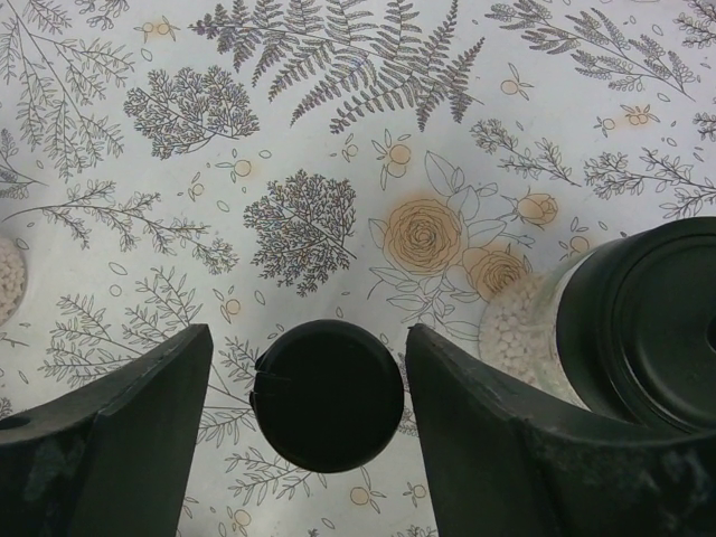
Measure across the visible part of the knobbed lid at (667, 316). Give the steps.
Actual span: about 5.2 cm
Edges: (667, 224), (667, 427)
Span in the image = 427 - 224 = 203 px
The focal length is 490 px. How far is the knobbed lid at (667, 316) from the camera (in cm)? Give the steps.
Distance from the camera = focal length * actual span / span in the image = 490 * 5.2 / 203 = 12.6 cm
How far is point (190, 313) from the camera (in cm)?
24.3
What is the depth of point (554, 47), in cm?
25.0
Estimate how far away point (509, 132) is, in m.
0.244
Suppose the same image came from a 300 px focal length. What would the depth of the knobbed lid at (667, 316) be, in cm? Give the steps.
Distance from the camera = focal length * actual span / span in the image = 300 * 5.2 / 203 = 7.7 cm
